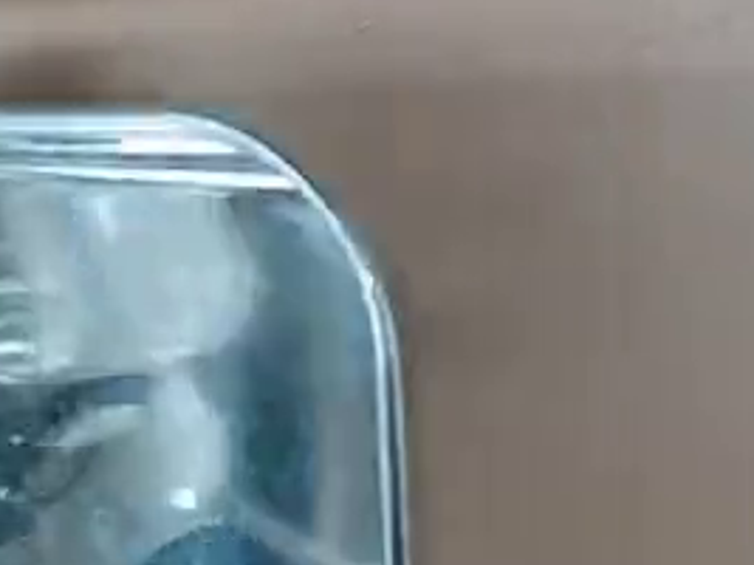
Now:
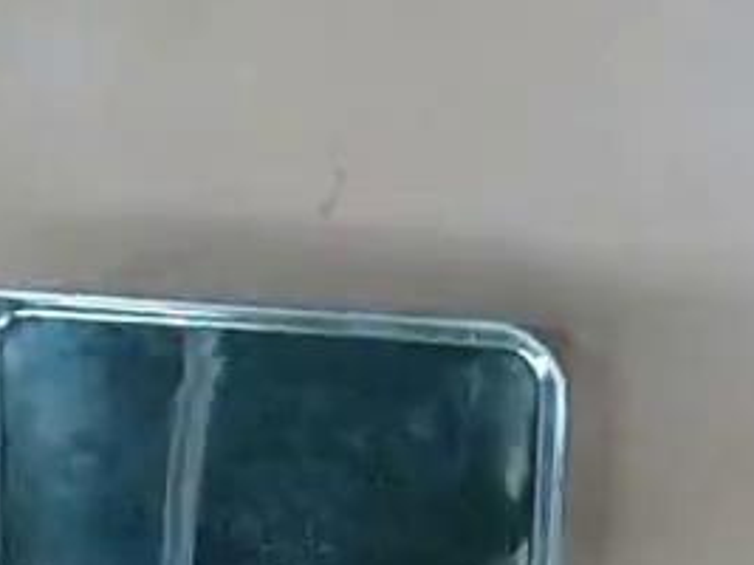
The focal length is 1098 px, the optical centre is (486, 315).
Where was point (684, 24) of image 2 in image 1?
out of view
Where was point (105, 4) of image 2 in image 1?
out of view
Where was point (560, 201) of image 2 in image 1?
out of view
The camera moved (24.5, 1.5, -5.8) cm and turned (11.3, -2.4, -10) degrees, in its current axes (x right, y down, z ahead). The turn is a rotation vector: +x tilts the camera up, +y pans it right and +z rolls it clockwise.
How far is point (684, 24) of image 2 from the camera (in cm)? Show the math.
Same point in image 1: out of view, so can't triangulate
Depth ≈ 41.2 cm
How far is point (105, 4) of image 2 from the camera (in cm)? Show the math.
Same point in image 1: out of view, so can't triangulate
Depth ≈ 45.4 cm
